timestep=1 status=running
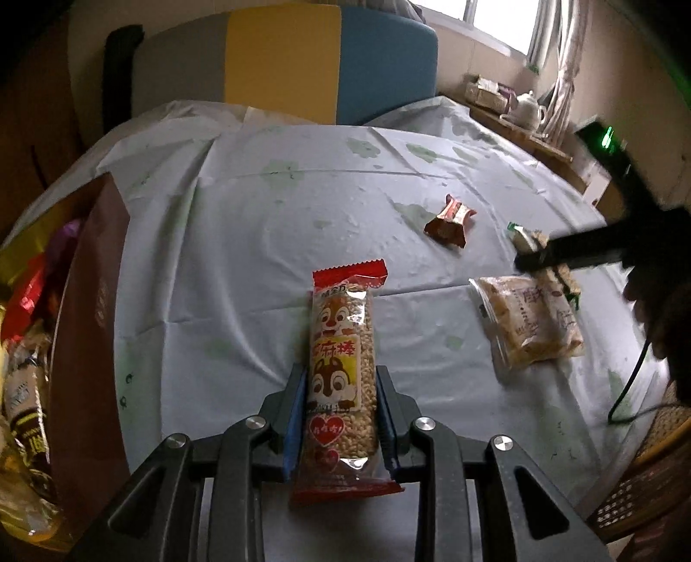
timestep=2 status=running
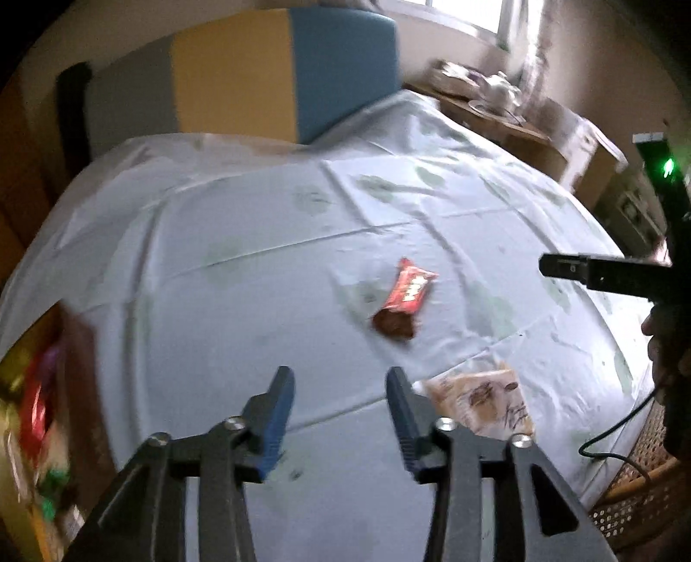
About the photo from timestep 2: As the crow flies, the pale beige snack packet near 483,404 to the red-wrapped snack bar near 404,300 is 10.4 centimetres.
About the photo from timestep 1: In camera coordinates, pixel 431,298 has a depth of 17.0 centimetres.
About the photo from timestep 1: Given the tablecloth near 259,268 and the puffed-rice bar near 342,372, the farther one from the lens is the tablecloth.
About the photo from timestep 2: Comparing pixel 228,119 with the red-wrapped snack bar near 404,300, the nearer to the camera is the red-wrapped snack bar near 404,300.
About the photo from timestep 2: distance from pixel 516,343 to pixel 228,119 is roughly 90.1 centimetres
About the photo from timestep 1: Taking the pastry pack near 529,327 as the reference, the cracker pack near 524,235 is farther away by 7.4 centimetres.
